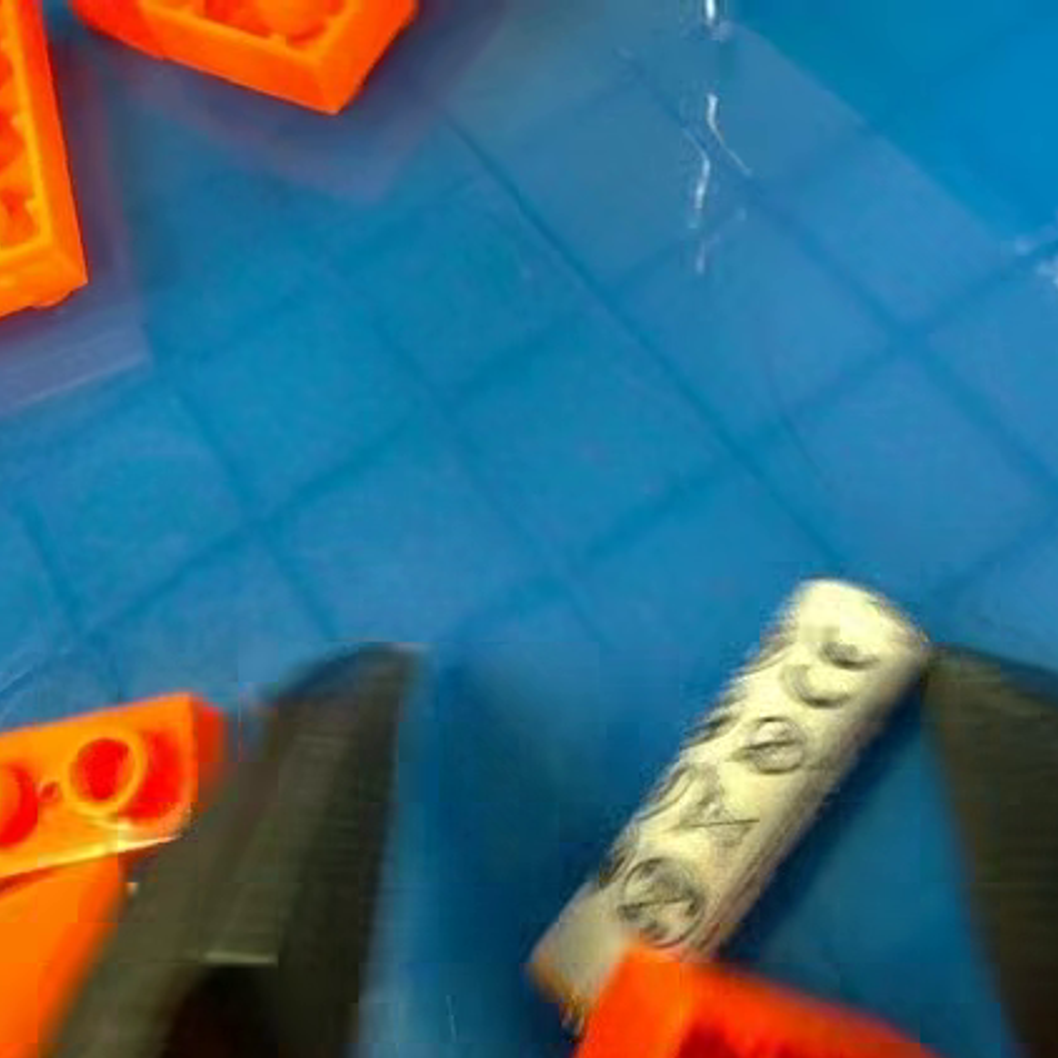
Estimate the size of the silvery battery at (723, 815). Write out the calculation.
Physical size ≈ 5.1 cm
Edge pixels: (574, 1020), (881, 599)
Size in the image = sqrt((881 - 574)^2 + (1020 - 599)^2) = 521 px
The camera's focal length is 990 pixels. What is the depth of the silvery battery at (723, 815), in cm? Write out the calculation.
Distance = focal length * physical size / size in the image = 990 * 5.1 / 521 = 9.7 cm
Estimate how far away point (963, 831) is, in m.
0.087
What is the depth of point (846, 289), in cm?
12.4
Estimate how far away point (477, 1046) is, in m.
0.099
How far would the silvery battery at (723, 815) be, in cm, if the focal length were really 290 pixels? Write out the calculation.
Distance = focal length * physical size / size in the image = 290 * 5.1 / 521 = 2.8 cm
